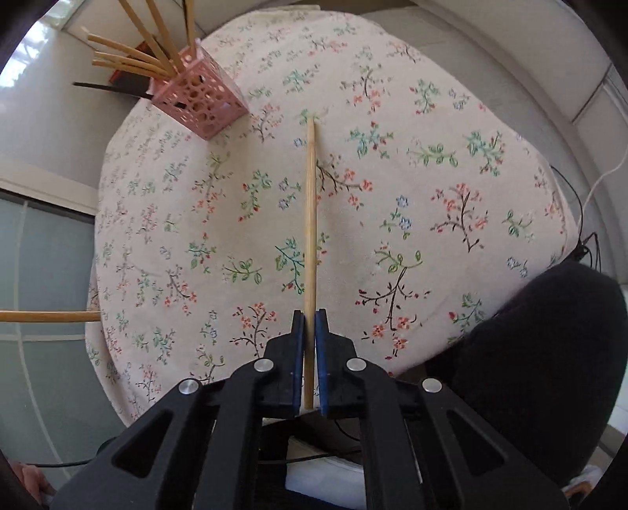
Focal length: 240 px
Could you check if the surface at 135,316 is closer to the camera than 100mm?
no
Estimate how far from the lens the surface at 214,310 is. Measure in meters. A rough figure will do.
~0.23m
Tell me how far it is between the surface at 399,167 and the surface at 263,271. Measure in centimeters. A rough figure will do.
~16cm
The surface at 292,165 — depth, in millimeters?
~226mm
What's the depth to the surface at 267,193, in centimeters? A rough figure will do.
~23cm
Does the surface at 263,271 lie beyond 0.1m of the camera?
yes
